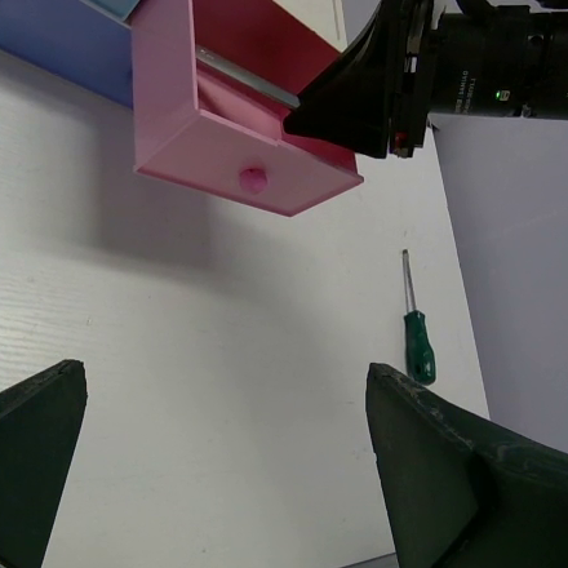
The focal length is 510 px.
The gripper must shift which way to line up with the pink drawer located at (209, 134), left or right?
Hmm, left.

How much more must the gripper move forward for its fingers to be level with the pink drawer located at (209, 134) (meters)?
I'd say 0.186 m.

